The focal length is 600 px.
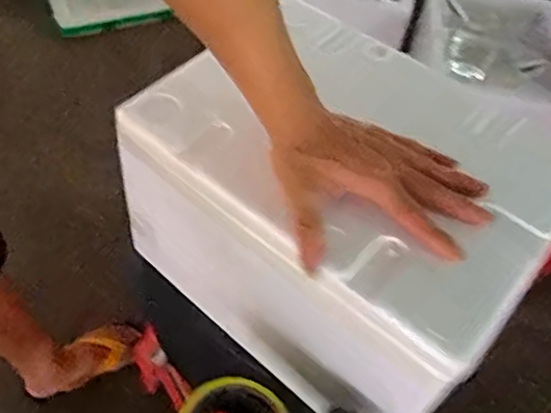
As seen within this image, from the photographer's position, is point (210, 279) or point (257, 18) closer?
point (257, 18)

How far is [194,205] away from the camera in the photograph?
51.6 cm

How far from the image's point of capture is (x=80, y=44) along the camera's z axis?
72.10 inches

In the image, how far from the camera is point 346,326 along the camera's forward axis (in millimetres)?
466

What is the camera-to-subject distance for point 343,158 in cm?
45.7

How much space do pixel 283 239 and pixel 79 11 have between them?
5.420 ft

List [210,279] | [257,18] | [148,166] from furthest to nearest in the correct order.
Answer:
[210,279] > [148,166] > [257,18]

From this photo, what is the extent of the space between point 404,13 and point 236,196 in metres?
0.93

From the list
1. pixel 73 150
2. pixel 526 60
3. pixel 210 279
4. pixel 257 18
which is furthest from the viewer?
pixel 73 150

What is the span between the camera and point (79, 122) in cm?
175.6

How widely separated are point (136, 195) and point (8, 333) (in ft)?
1.75

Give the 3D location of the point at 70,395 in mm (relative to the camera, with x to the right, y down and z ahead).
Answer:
(-382, 352, 1104)

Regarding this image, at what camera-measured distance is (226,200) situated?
477mm

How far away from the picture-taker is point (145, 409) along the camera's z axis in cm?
112.3

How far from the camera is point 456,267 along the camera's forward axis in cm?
45.2

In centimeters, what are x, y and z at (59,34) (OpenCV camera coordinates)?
(-68.6, -54.7, 182.5)

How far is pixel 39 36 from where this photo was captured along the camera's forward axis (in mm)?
1813

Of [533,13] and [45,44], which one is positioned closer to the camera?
[533,13]

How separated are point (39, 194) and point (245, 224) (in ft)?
4.38

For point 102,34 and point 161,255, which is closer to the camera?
point 161,255

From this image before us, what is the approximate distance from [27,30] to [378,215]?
66.60 inches

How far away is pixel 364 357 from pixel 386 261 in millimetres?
78

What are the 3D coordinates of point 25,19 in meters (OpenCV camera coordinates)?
(-0.793, -0.595, 1.806)
